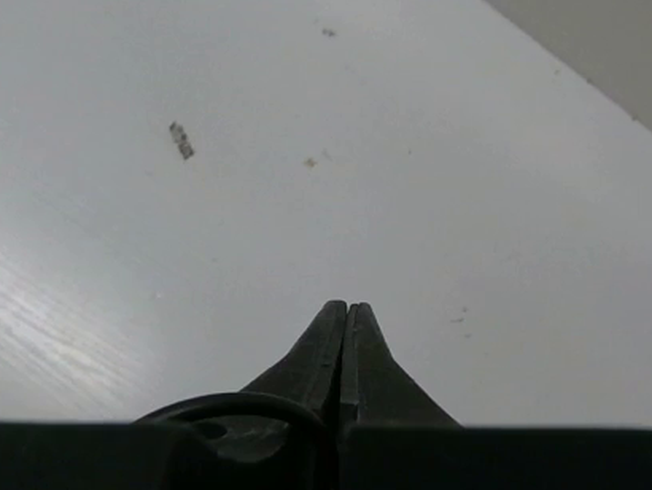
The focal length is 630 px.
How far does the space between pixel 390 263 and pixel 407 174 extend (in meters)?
0.08

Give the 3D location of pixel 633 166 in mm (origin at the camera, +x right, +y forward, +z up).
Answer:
(301, 587, 77)

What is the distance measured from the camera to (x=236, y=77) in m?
0.51

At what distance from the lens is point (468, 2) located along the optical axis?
1.953 feet

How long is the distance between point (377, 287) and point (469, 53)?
0.820ft

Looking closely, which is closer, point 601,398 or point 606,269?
point 601,398

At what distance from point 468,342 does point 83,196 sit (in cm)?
30.9

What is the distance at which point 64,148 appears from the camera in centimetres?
46.3

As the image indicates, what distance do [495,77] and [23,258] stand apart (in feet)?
1.39

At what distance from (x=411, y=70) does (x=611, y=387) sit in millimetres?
326

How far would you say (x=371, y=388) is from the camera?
9.0cm

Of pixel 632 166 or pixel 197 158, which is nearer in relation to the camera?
pixel 197 158

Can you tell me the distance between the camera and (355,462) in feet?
0.11

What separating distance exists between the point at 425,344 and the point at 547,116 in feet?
0.84

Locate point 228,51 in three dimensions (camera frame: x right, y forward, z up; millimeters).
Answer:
(-80, 518, 159)

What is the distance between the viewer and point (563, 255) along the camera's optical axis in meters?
0.54

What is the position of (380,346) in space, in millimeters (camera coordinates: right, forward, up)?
(10, 113, -18)

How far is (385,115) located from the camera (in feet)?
1.76

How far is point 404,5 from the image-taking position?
576 mm

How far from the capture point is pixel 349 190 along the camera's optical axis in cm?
50.7

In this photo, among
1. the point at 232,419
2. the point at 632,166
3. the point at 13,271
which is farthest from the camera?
the point at 632,166

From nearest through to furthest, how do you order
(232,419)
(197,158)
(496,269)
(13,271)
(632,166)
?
1. (232,419)
2. (13,271)
3. (197,158)
4. (496,269)
5. (632,166)

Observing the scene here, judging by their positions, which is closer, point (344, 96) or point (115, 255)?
point (115, 255)
